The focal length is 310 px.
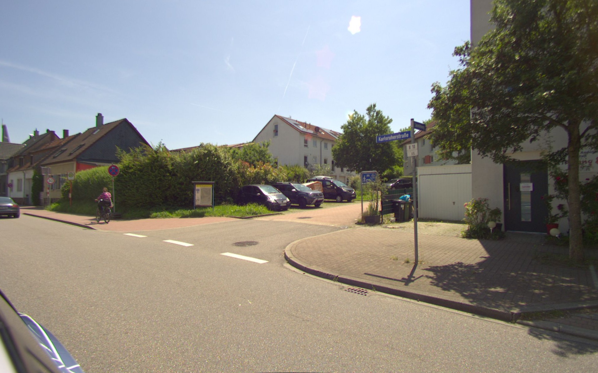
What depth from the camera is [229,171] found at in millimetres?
20282

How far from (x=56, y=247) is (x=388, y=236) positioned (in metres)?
9.39

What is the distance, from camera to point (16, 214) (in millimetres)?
19048

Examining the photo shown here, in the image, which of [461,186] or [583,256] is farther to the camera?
[461,186]

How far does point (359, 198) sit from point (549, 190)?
56.9ft

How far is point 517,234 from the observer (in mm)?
8812

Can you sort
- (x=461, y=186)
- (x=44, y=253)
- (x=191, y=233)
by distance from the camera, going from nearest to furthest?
1. (x=44, y=253)
2. (x=191, y=233)
3. (x=461, y=186)

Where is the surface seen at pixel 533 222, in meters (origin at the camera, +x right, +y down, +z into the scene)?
(6.93, 1.05, 9.00)

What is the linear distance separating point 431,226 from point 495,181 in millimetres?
2720

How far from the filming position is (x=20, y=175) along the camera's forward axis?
41711mm

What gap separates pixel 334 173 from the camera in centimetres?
5594

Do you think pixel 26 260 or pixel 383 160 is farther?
pixel 383 160

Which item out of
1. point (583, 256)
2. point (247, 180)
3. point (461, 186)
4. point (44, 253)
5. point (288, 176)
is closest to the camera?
point (583, 256)

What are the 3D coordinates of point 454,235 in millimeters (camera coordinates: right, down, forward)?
(4765, 1436, 9226)

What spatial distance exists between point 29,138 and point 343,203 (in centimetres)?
6220

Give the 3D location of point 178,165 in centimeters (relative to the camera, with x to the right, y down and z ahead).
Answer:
(-679, -115, 1819)

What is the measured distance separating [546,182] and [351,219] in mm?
6971

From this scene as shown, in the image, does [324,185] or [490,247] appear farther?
[324,185]

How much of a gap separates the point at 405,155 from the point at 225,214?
141 ft

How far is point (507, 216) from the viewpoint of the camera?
30.8ft

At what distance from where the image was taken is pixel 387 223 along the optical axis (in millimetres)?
12692

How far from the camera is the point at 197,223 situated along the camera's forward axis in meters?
14.0

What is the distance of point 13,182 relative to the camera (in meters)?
43.6
